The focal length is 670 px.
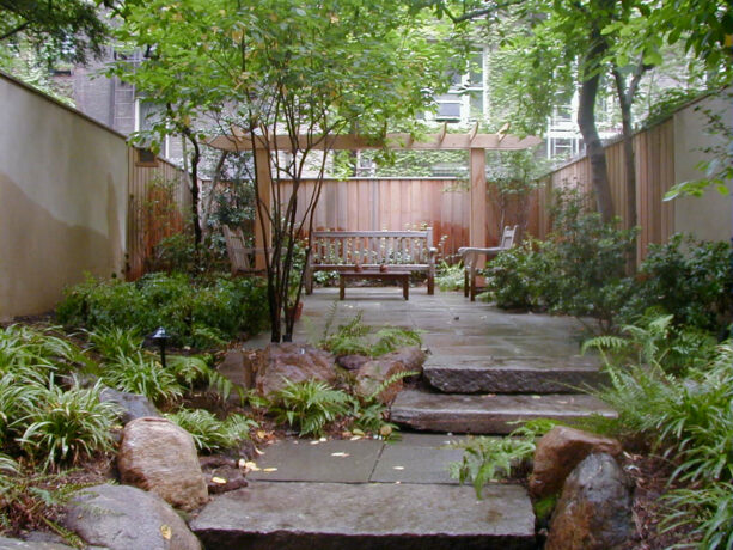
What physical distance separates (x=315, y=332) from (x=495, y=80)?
1068 centimetres

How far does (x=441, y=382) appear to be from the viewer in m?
4.18

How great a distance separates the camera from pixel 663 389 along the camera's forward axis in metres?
2.91

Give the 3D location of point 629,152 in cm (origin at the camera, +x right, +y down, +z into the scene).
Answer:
(261, -122, 661)

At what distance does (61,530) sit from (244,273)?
581 cm

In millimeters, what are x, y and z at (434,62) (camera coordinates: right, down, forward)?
(681, -2119, 6656)

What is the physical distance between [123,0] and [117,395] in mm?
3392

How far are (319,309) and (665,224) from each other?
372 cm

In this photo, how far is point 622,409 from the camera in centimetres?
300

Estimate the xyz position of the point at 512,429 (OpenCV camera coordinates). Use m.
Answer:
(0.79, 0.84, 3.61)

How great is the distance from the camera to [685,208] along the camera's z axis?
556 cm

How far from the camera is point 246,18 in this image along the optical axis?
13.2 feet

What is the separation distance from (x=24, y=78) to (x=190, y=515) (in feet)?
39.5

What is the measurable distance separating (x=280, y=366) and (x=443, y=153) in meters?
11.7

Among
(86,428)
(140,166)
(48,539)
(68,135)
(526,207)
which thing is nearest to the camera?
(48,539)

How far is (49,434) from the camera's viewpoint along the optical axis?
2734 millimetres

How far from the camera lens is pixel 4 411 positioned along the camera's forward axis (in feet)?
9.18

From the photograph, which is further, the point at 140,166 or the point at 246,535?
the point at 140,166

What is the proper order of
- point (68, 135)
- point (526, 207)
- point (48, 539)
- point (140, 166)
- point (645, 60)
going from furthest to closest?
point (526, 207)
point (140, 166)
point (68, 135)
point (645, 60)
point (48, 539)

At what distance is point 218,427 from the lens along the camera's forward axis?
336 centimetres

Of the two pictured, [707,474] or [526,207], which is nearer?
[707,474]

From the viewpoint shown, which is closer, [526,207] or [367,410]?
[367,410]

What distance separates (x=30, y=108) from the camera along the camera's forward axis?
566cm
